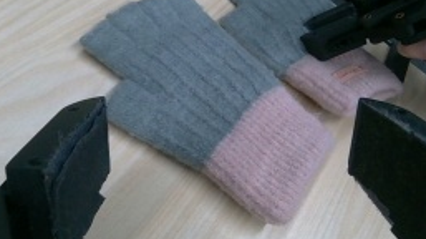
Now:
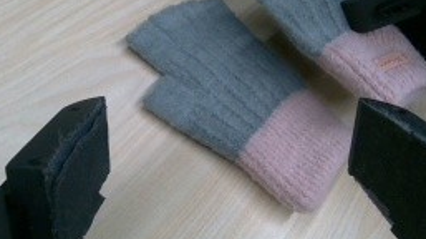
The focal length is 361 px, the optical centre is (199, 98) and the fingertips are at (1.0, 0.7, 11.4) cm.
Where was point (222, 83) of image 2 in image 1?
[188, 86]
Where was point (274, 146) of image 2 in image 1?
[243, 153]
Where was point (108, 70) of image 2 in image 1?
[61, 77]
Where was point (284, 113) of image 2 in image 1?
[255, 116]
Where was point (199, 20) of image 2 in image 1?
[163, 17]
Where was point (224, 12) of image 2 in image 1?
[191, 6]
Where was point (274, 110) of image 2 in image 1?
[244, 113]
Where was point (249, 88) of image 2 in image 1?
[217, 90]
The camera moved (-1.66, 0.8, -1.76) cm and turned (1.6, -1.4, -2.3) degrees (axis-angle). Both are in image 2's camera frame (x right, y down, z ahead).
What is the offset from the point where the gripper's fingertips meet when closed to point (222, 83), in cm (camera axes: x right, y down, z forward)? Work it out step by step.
Match in image 1: (188, 86)
Lens distortion: small
Without the rotation = (188, 86) rotated by (-1.6, 1.4, 2.3) degrees = (197, 96)
Disparity in x = 197 - 222 = -25 px
Pixels from centre = 197 - 199 = -2 px
Depth = (focal length × move right - pixels from centre × move ahead) / disparity = (361 × (-1.66) - (-2) × (-1.76)) / (-25) = (-599.26 - 3.52) / (-25) = -602.78 / (-25) = 24.1 cm
Right of the camera = (x - centre x) × depth / focal length = (222 - 199) × 24.1 / 361 = 1.5 cm
Down from the camera = (y - centre y) × depth / focal length = (83 - 98) × 24.1 / 361 = -1.0 cm
Offset = (right, down, depth) - fingertips = (1.5, -1.0, 24.1) - (1.0, 0.7, 11.4) = (0.5, -1.7, 12.7) cm
Between the fingers? no
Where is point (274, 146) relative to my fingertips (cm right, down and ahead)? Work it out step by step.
Match in image 1: (243, 153)
Lens distortion: small
Without the rotation = (243, 153) rotated by (-1.6, 1.4, 2.3) degrees = (250, 165)
Disparity in x = 250 - 274 = -24 px
Pixels from centre = 250 - 199 = 51 px
Depth = (focal length × move right - pixels from centre × move ahead) / disparity = (361 × (-1.66) - 51 × (-1.76)) / (-24) = (-599.26 - (-89.76)) / (-24) = -509.5 / (-24) = 21.2 cm
Right of the camera = (x - centre x) × depth / focal length = (274 - 199) × 21.2 / 361 = 4.4 cm
Down from the camera = (y - centre y) × depth / focal length = (146 - 98) × 21.2 / 361 = 2.8 cm
Offset = (right, down, depth) - fingertips = (4.4, 2.8, 21.2) - (1.0, 0.7, 11.4) = (3.4, 2.1, 9.8) cm
Between the fingers? no
